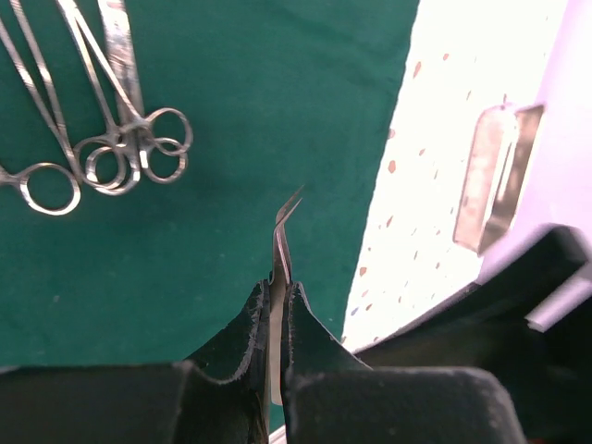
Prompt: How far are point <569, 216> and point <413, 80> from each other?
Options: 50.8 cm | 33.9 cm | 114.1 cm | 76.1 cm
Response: 50.8 cm

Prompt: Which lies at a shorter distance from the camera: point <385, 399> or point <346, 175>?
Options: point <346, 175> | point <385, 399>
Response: point <385, 399>

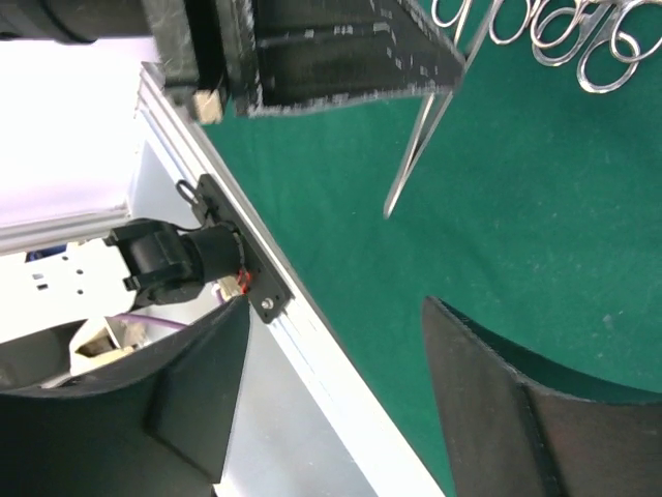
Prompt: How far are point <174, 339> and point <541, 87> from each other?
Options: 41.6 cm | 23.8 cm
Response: 23.8 cm

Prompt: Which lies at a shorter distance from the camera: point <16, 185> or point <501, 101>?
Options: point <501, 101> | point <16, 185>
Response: point <501, 101>

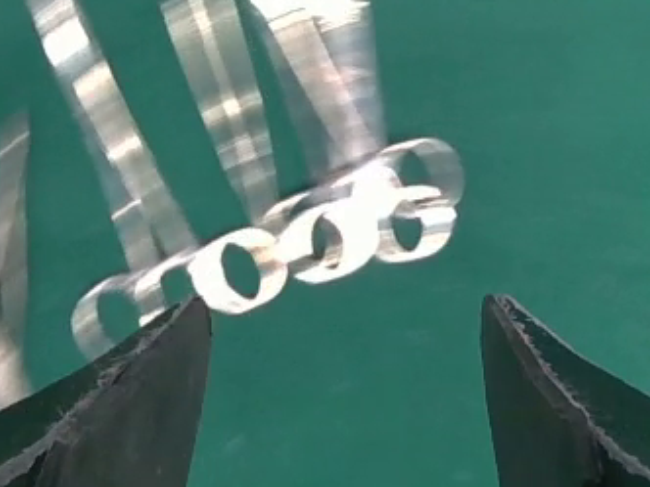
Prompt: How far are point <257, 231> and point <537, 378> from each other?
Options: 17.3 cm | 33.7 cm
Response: 17.3 cm

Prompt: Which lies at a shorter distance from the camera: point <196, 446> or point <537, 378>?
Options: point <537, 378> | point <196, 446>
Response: point <537, 378>

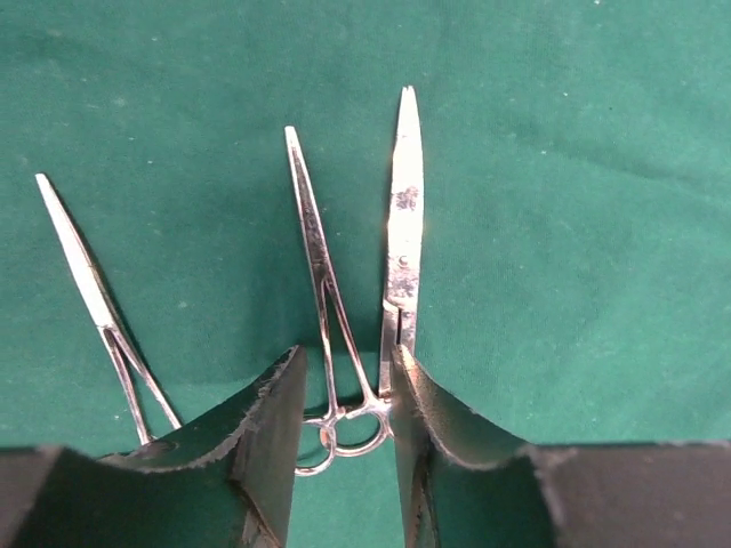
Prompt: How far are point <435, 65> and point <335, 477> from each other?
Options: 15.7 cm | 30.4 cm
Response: 15.7 cm

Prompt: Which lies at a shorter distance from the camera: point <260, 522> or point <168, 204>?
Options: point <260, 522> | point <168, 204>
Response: point <260, 522>

